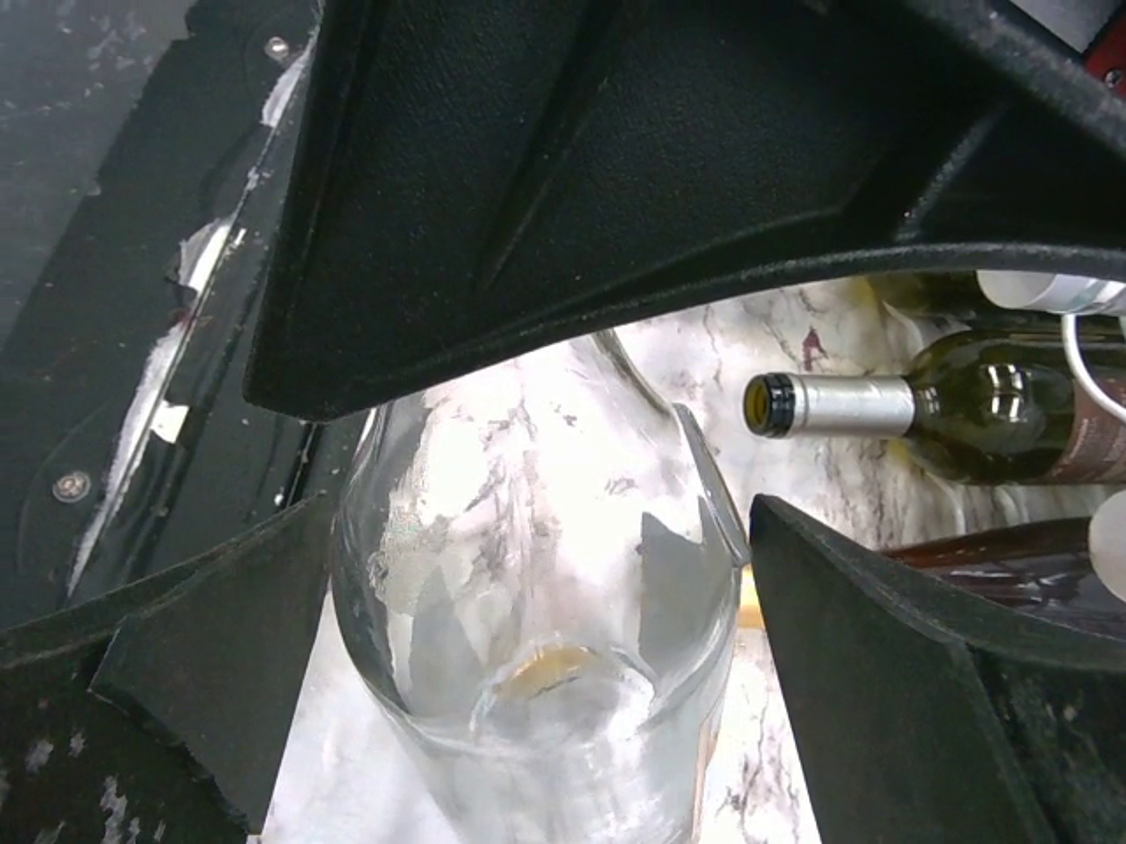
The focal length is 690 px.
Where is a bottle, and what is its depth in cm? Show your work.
Position in the image: (987, 408)
Edges: (935, 343), (935, 473)
Span in the image = 473 - 343 = 130 px
Physical span ≈ 6.1 cm
Depth = focal length · physical span / span in the image = 690 · 6.1 / 130 = 32.4 cm
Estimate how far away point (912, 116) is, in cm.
7.6
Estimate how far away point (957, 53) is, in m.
0.062
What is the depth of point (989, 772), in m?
0.065
